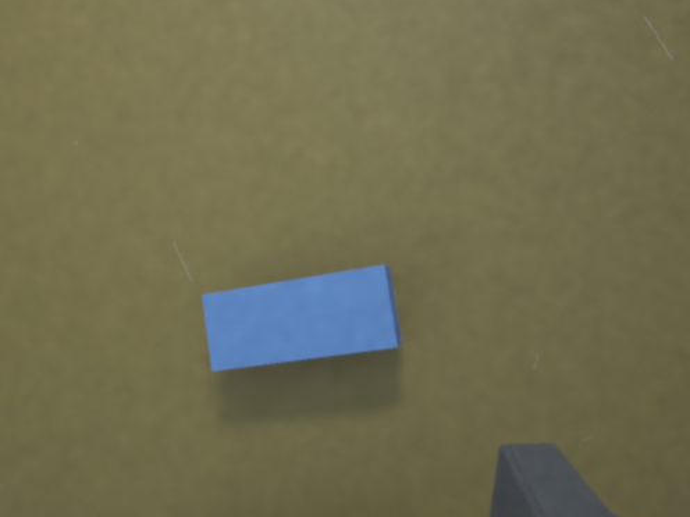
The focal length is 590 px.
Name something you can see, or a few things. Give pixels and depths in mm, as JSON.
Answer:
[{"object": "block", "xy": [302, 318], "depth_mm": 205}]

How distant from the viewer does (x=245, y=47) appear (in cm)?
23.4

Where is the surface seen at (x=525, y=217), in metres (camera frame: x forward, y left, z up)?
(0.209, -0.062, 0.014)

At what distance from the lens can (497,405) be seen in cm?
20.6

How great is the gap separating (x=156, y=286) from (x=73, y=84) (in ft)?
0.32

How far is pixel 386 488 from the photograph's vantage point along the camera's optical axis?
211 millimetres

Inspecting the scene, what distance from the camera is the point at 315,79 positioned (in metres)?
0.23

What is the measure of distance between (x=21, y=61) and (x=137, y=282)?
0.378ft

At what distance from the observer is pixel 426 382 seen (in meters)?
0.21

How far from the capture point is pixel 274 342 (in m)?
0.21

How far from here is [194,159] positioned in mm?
235

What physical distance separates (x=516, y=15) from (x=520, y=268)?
8.9 centimetres

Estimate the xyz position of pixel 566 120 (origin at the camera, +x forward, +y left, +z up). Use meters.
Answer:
(0.209, -0.075, 0.047)

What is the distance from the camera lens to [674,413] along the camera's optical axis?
0.20 m
